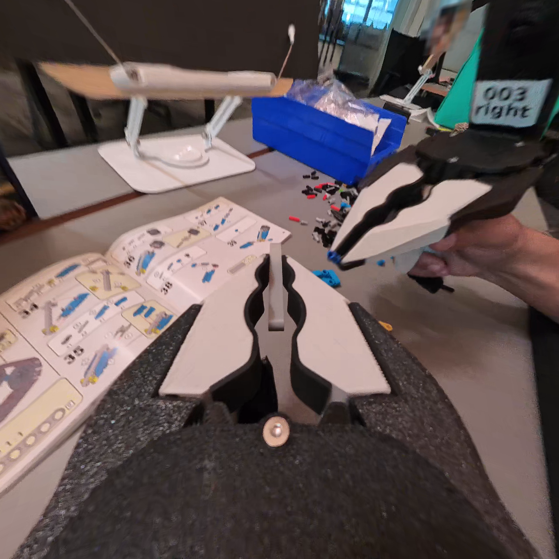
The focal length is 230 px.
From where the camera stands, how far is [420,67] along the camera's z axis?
46.15 inches

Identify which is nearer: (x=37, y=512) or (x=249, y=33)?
(x=37, y=512)

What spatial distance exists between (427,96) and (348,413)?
2977mm

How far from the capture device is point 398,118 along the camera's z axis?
524 mm

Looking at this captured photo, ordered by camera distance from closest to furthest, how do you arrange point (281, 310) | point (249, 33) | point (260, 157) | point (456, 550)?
point (456, 550) → point (281, 310) → point (249, 33) → point (260, 157)

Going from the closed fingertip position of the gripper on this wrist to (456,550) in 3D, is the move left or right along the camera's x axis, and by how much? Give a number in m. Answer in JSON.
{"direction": "right", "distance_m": 0.028}

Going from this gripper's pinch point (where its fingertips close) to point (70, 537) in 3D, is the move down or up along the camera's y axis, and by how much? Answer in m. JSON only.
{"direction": "down", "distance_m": 0.057}

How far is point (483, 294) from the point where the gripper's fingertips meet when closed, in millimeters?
327

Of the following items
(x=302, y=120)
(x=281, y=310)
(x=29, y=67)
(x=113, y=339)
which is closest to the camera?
(x=281, y=310)

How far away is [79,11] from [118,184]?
17.5 cm

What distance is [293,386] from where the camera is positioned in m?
0.081

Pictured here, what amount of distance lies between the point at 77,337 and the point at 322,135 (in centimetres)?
47.6

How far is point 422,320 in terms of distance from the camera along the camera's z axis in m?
0.268

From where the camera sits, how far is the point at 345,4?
15.252 feet

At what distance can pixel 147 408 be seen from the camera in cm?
6.0

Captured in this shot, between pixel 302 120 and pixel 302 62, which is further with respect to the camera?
pixel 302 120

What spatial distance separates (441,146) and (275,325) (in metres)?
0.186

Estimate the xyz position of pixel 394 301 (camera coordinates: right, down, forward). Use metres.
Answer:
(0.138, 0.027, 0.281)

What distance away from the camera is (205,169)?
0.404 metres

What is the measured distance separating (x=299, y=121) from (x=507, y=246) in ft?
1.346

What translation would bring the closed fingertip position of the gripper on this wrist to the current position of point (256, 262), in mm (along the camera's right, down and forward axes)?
(-12, 5, -31)

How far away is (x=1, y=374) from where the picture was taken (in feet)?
0.524

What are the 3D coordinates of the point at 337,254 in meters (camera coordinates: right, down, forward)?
(0.036, -0.015, 0.147)

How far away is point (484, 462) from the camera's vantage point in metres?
0.182

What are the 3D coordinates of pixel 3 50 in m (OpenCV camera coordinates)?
(-0.219, -0.182, 0.186)

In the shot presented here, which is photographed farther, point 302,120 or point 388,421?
point 302,120

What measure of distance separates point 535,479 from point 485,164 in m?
0.238
